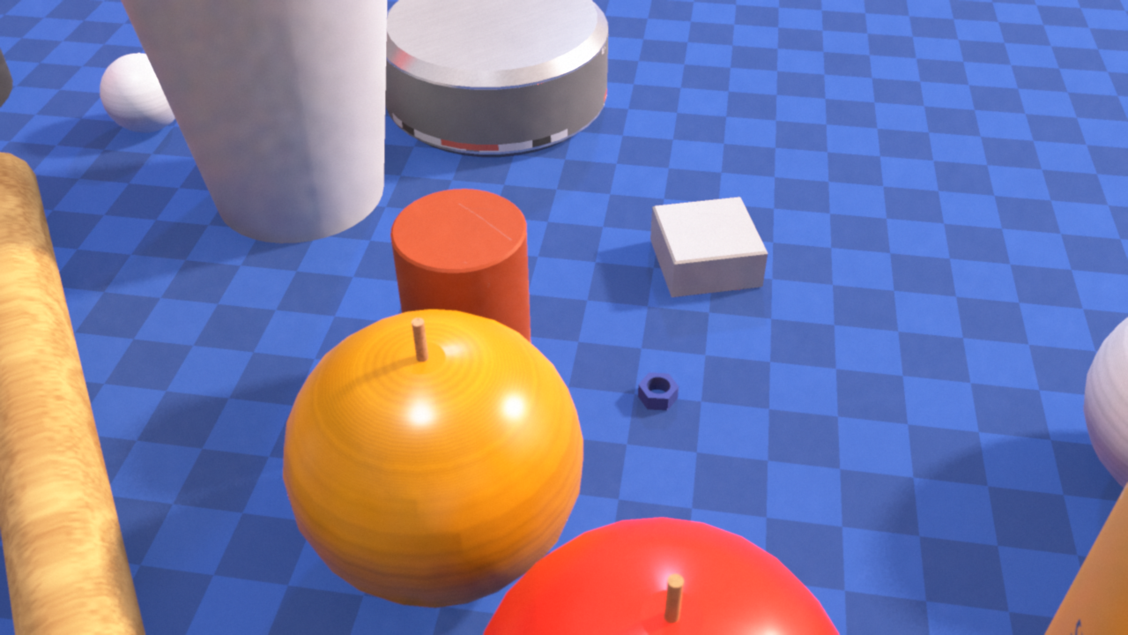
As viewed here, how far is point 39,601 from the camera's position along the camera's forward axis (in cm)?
22.5

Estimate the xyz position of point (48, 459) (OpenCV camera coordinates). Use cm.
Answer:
(-12.1, 3.3, 25.2)

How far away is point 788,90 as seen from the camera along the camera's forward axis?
0.42 metres

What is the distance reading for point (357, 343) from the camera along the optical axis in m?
0.23

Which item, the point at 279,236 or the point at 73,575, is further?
the point at 279,236

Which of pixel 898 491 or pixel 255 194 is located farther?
pixel 255 194

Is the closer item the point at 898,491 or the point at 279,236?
the point at 898,491

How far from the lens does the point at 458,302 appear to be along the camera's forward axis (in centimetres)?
26.4

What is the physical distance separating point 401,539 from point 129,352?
0.14 meters

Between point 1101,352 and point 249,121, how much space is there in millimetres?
238

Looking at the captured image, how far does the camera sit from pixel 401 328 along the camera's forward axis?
0.764ft

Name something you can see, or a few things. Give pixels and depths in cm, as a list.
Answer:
- nut [661, 384]: 30.1 cm
- ball [135, 95]: 38.2 cm

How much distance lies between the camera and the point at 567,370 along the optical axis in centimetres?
30.8

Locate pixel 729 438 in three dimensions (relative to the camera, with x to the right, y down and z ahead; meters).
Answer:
(0.044, 0.033, 0.289)

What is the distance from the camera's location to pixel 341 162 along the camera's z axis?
337 millimetres

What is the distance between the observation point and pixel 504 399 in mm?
221

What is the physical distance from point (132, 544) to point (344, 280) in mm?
107

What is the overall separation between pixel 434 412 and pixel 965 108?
0.28 m
